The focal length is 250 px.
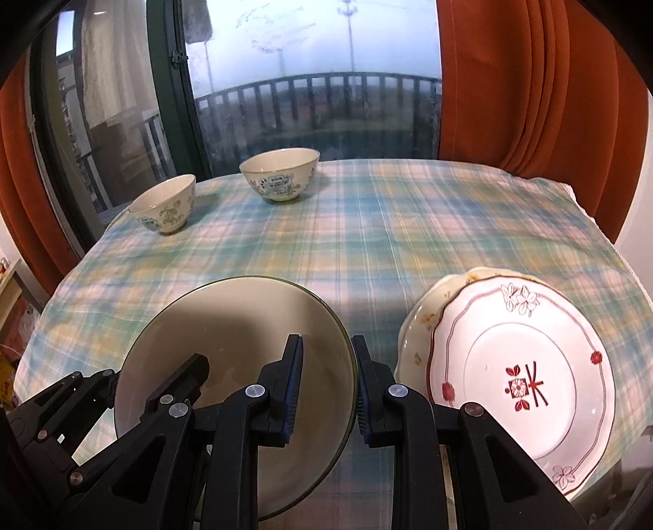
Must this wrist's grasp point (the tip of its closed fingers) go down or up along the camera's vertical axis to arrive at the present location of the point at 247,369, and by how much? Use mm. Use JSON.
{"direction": "down", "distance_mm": 19}

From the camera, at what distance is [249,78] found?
1.585 ft

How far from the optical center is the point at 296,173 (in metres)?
0.32

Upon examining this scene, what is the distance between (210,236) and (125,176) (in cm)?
100.2

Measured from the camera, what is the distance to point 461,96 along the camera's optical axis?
36.9 cm

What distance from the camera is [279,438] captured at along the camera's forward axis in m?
0.06

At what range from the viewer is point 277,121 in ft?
1.91

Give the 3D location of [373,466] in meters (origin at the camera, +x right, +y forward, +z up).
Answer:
(0.031, 0.127, -0.120)

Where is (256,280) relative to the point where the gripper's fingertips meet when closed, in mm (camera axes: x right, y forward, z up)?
(-38, 3, 36)

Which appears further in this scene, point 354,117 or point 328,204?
point 354,117

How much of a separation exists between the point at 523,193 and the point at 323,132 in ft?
1.74

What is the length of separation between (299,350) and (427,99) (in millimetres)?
705

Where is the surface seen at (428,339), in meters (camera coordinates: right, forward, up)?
(0.065, 0.144, -0.037)

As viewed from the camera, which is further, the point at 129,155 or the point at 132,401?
the point at 129,155

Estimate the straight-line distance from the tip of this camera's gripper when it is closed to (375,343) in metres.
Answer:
0.08

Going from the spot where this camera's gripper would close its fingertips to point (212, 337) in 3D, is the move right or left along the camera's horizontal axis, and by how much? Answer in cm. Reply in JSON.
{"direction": "left", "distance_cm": 6.7}

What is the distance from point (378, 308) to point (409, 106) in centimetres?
60.3

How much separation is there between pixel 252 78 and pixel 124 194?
96.3 centimetres

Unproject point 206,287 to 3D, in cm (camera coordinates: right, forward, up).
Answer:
(-6.7, 13.2, -0.4)

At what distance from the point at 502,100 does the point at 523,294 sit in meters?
0.47

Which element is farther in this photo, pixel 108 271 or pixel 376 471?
pixel 108 271

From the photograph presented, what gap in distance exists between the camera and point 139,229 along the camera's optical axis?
0.38 meters

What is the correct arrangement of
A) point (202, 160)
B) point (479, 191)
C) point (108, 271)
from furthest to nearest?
point (202, 160) → point (479, 191) → point (108, 271)

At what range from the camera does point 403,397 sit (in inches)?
2.85

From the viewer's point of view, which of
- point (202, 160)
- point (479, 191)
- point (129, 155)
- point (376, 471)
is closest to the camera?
point (376, 471)

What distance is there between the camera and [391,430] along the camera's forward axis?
64mm

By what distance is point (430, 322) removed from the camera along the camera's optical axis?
15.4 centimetres
